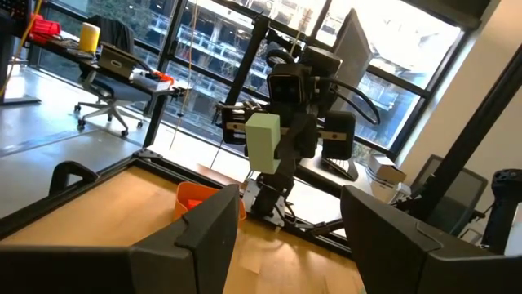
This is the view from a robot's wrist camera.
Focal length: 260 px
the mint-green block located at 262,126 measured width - 3.4 centimeters.
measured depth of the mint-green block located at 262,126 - 28.9 centimeters.
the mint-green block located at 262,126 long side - 7.1 centimeters.
